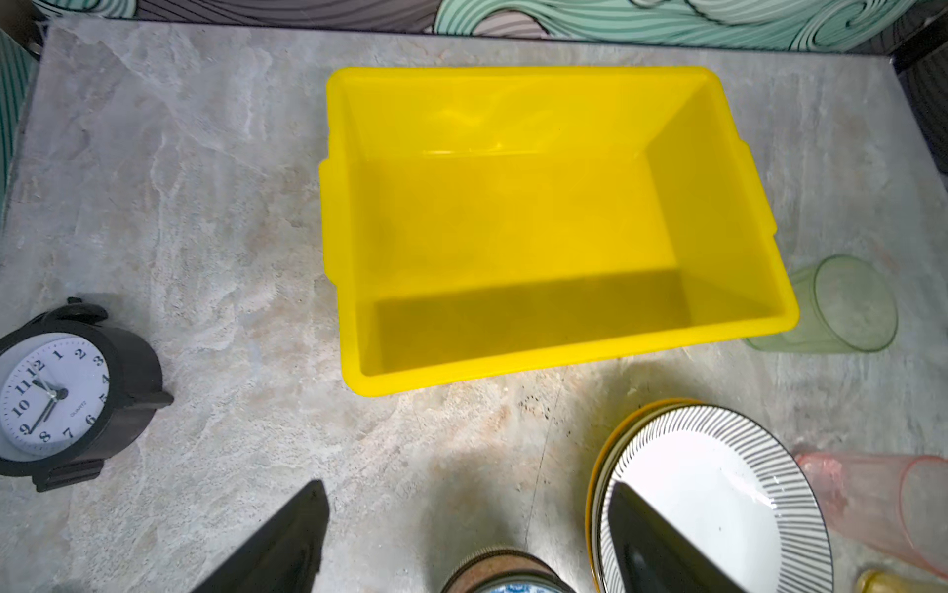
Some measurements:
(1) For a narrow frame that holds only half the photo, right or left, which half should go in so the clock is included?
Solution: Left.
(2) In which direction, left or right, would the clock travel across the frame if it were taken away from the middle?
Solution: Left.
